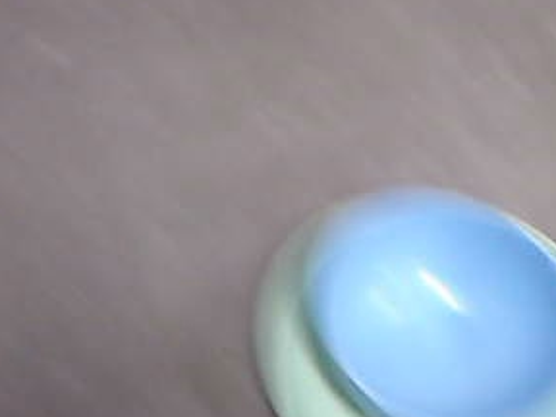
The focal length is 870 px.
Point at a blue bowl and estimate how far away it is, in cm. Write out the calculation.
Position in the image: (444, 313)
Endpoints: (386, 415), (494, 208)
Apparent size = sqrt((494 - 386)**2 + (415 - 208)**2) = 233 px
Actual size ~ 12.9 cm
Distance = focal length * actual size / apparent size = 870 * 12.9 / 233 = 48.2 cm
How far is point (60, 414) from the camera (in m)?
0.418
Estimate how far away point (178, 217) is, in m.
0.503
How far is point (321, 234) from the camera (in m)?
0.517
